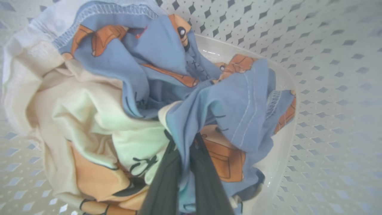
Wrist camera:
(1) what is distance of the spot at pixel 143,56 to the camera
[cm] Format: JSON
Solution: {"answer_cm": 11}
